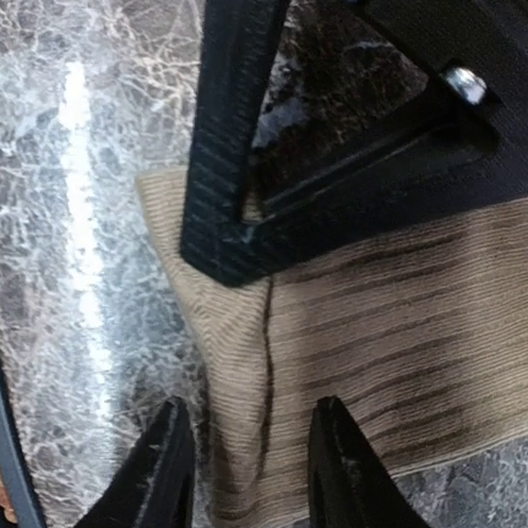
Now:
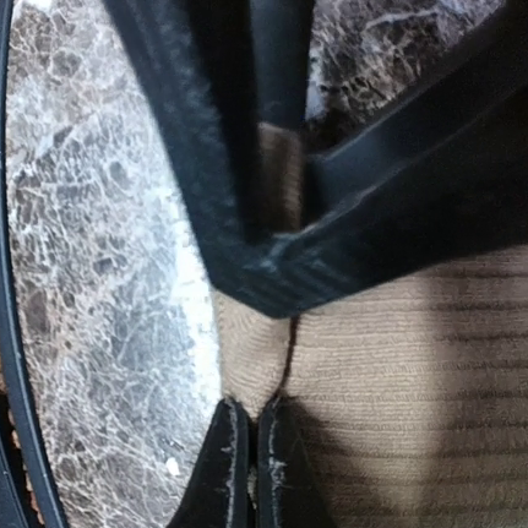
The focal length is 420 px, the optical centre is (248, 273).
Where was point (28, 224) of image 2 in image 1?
[5, 206]
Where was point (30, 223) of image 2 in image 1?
[7, 204]
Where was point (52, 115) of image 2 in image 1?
[35, 95]
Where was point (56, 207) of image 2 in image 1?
[39, 189]
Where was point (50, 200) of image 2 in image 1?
[32, 181]
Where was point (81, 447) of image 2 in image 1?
[61, 434]
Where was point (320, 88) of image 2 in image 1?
[302, 99]
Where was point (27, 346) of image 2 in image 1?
[0, 332]
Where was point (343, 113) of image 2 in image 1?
[321, 122]
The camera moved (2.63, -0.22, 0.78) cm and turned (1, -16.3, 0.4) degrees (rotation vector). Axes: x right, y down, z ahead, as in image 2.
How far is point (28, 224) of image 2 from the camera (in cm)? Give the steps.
Same point in image 1: (5, 206)
Lens distortion: too large to triangulate
Depth ≈ 10.5 cm
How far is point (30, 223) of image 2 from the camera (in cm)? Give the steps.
Same point in image 1: (7, 204)
Lens distortion: too large to triangulate
Depth ≈ 10.5 cm
